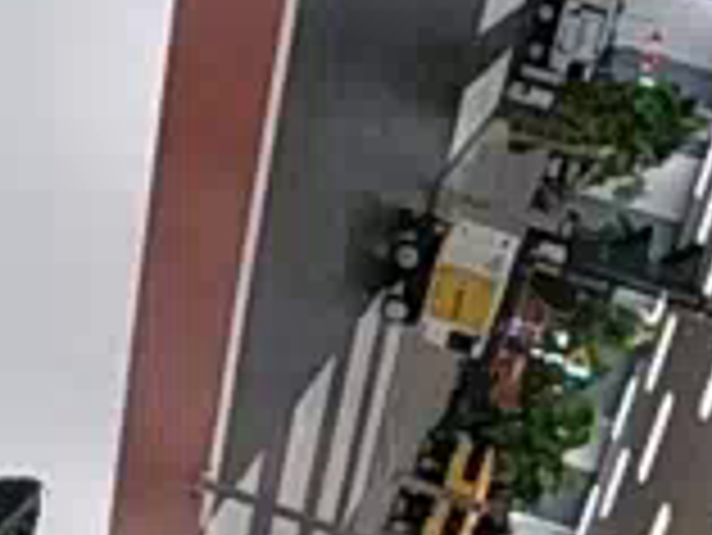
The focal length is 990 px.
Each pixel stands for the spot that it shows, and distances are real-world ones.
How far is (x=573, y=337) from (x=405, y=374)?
657.2 cm

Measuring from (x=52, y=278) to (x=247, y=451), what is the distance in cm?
378.0

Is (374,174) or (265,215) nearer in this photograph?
(265,215)

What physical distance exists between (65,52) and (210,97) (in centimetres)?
242.4

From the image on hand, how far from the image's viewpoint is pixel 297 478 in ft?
16.785

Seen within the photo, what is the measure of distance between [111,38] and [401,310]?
5596 millimetres

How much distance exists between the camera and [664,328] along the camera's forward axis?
12.386 metres

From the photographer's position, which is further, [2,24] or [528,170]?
[528,170]

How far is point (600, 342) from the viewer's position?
13412mm

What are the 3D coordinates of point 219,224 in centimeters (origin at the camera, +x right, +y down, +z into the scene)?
(-42.7, -14.0, 318.0)

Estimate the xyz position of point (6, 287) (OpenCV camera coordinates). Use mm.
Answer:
(-153, 9, 446)

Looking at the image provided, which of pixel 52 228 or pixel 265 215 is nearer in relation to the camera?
pixel 52 228

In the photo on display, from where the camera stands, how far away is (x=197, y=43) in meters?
2.642

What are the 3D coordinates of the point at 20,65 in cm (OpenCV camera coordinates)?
(-13.4, -8.2, 40.4)

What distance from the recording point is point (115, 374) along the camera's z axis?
22.72 inches

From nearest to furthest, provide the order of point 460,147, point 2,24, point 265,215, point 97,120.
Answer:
1. point 2,24
2. point 97,120
3. point 265,215
4. point 460,147

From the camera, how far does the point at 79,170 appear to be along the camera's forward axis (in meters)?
0.470

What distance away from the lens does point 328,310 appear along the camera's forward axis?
484.9 cm

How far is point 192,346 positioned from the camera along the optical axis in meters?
3.286

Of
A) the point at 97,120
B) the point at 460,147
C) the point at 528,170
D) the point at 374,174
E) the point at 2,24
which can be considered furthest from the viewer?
the point at 528,170

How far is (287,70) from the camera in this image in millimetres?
3316

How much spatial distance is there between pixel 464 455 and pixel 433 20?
581.5cm

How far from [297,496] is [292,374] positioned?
101.2 centimetres
